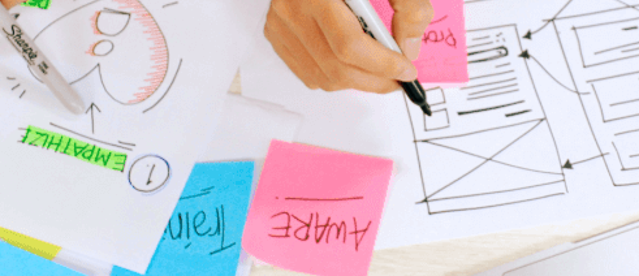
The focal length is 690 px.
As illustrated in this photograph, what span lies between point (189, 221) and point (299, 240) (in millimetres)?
88

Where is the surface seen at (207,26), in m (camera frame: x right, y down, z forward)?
(-0.09, -0.09, 0.61)

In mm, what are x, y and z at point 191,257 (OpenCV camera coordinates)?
(-93, 90, 547)

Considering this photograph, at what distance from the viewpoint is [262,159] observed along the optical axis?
1.84ft

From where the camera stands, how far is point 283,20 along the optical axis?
0.53 meters

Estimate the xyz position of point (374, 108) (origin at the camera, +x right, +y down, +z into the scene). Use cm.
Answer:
(5, -2, 56)

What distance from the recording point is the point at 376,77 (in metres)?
0.52

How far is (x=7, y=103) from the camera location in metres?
0.62

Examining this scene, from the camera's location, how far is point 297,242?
0.53m

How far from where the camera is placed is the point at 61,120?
1.98ft

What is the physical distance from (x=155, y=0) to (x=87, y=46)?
7 centimetres

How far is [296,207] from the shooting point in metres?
0.54

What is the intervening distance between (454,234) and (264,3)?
0.25 meters

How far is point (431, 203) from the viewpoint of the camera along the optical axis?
0.53m

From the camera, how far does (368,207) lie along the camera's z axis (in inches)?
20.9

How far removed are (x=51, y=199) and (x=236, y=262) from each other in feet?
0.52

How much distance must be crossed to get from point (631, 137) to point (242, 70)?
32 cm

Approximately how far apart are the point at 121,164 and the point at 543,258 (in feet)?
1.11
